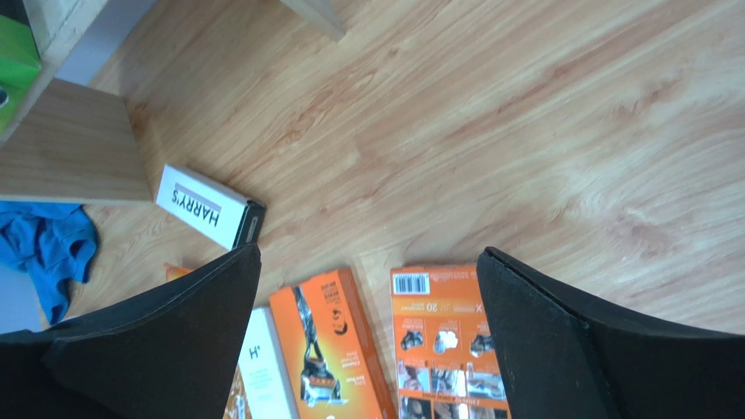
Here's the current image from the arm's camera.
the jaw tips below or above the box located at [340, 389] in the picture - Above.
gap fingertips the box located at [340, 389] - 28.2 centimeters.
